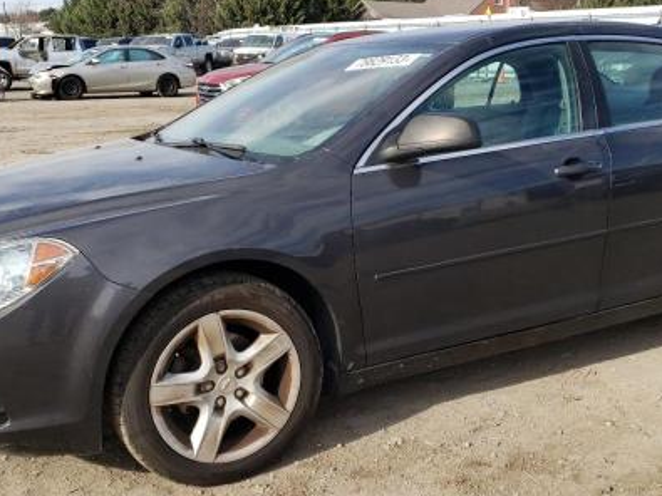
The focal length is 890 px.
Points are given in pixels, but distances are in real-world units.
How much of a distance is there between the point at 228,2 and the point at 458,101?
1934 inches

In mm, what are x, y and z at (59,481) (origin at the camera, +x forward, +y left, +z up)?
(3230, 979, -844)

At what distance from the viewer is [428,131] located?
332 centimetres

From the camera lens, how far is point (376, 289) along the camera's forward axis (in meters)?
3.33

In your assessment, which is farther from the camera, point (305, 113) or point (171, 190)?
point (305, 113)

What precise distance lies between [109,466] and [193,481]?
0.40 metres

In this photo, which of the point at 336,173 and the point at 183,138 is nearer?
the point at 336,173

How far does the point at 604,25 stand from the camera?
416 cm

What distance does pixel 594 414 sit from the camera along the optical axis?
367 cm

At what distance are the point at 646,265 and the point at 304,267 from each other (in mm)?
1756

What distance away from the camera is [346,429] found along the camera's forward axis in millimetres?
3597

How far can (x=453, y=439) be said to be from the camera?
3.47 metres

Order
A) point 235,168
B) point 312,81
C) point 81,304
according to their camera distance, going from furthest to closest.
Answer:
point 312,81 > point 235,168 > point 81,304

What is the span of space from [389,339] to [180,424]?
33.4 inches

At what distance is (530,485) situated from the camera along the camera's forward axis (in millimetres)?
3113

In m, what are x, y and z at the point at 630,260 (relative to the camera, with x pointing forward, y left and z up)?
(3.96, -1.35, -0.06)

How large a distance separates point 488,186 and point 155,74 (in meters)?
24.0

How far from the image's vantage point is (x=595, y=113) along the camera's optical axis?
390 cm

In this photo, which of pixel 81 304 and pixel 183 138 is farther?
pixel 183 138

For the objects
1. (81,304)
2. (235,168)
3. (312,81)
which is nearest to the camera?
(81,304)

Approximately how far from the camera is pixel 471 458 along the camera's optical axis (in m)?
3.32

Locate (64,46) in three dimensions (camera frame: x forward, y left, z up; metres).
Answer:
(33.26, 9.85, 7.48)

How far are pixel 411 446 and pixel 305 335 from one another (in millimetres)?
637
